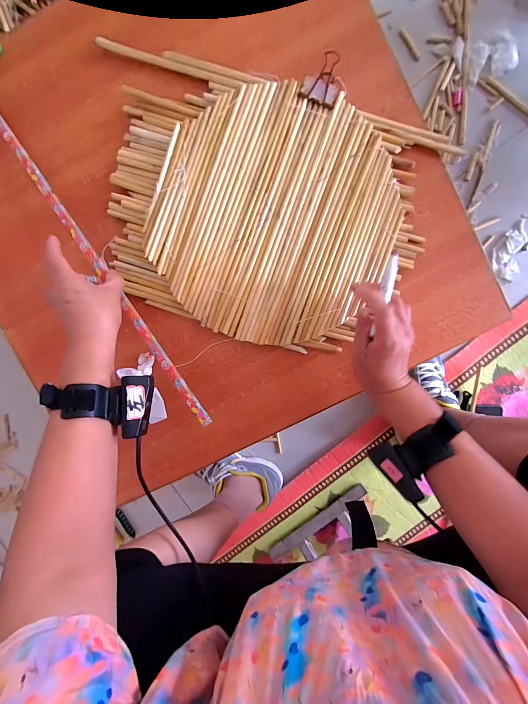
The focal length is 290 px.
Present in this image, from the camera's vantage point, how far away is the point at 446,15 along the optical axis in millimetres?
597

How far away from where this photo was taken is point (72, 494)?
270 millimetres

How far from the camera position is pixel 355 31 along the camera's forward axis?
395 mm

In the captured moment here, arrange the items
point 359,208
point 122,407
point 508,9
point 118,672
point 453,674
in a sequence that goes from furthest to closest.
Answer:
1. point 508,9
2. point 359,208
3. point 122,407
4. point 118,672
5. point 453,674

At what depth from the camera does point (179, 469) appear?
449 millimetres

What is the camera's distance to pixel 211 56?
40.0 cm

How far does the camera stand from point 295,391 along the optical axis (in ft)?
1.448

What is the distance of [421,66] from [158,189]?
0.635 meters

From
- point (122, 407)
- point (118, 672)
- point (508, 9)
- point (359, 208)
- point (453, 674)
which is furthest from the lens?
point (508, 9)

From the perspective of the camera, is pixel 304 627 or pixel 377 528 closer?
pixel 304 627

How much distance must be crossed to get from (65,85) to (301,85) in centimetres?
34.4

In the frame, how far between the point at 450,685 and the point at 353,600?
0.348ft

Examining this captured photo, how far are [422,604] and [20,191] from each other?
689 mm

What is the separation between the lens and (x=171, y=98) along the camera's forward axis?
16.03 inches

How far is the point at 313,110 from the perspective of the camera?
0.391 meters

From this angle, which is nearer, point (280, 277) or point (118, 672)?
point (118, 672)

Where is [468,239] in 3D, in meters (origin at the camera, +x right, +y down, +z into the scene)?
(0.291, -0.160, 0.415)

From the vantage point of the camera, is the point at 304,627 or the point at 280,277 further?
the point at 280,277

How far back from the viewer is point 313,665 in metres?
0.190

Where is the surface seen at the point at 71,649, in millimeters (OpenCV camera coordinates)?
(-126, 195, 192)

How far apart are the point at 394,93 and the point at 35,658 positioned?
67.1cm

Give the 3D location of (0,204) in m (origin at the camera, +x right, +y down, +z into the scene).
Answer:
(-0.398, -0.222, 0.441)

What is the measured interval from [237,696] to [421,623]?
131 millimetres
